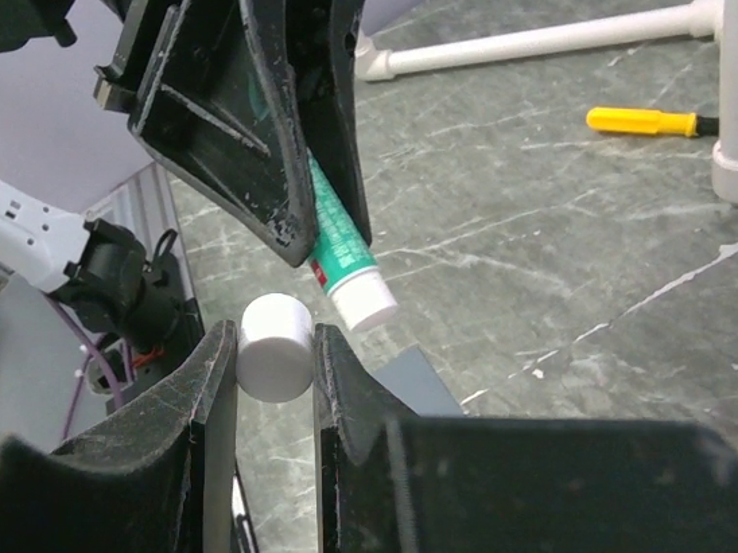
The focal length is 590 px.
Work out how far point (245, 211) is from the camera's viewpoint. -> 19.2 cm.
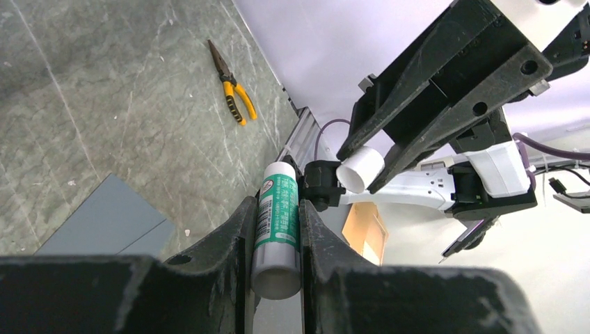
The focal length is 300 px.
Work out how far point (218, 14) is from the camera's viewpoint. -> 58.3 cm.
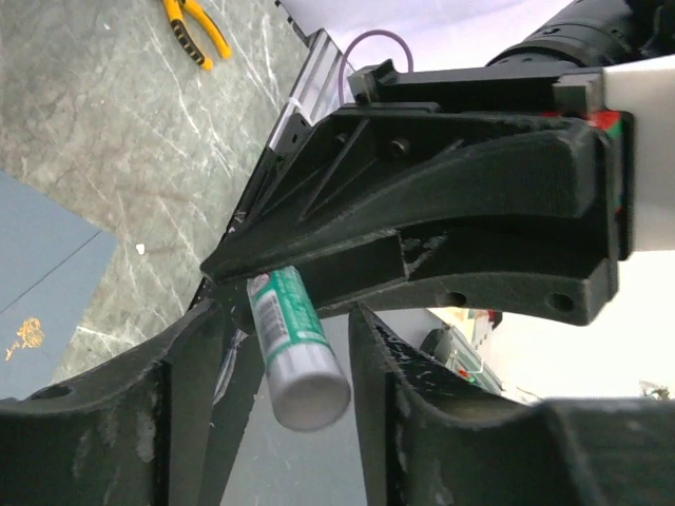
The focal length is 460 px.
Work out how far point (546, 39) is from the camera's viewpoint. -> 17.0 cm.
